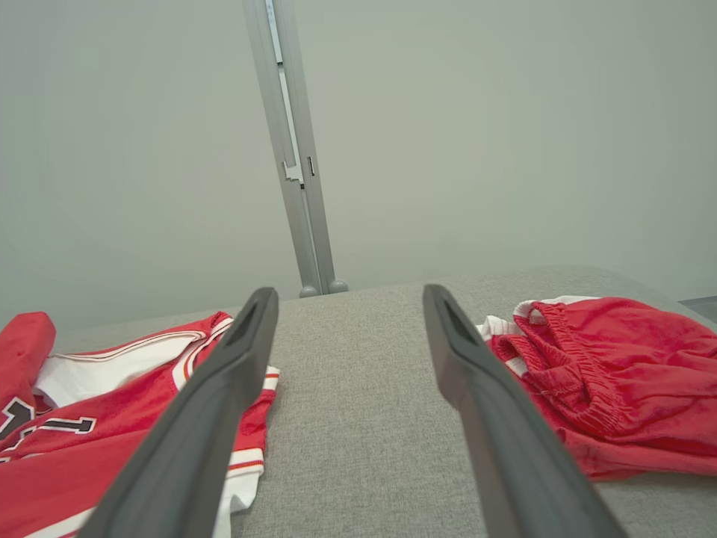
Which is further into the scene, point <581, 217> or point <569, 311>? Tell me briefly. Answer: Point <581, 217> lies farther out.
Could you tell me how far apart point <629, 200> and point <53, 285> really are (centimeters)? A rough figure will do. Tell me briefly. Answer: Around 122 cm, point to point.
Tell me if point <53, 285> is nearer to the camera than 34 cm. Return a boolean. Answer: false
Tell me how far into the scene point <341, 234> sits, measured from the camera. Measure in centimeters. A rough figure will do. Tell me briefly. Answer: 75 cm.
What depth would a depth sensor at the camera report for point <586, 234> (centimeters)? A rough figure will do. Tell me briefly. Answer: Point <586, 234> sits about 79 cm away.
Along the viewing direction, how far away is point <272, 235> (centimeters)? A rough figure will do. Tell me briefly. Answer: Roughly 73 cm from the viewpoint.
